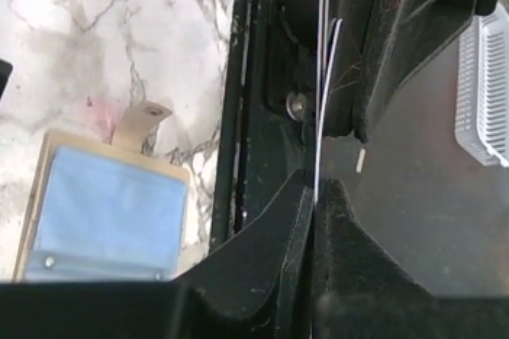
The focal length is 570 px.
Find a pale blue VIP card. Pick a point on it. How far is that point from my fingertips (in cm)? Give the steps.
Where the fingertips would meet: pixel (313, 193), depth ≈ 14.9 cm
Pale blue VIP card: pixel (109, 223), depth ≈ 35.3 cm
Forward = object depth - fingertip depth = 35.3 - 14.9 = 20.4 cm
Right of the fingertips ≈ -13.6 cm
Down from the fingertips ≈ 4.5 cm
Total distance = sqrt(forward^2 + right^2 + down^2) = sqrt(20.4^2 + (-13.6)^2 + 4.5^2) = 24.9 cm
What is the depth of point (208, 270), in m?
0.084
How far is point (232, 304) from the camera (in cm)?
6.7
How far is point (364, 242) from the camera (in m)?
0.098
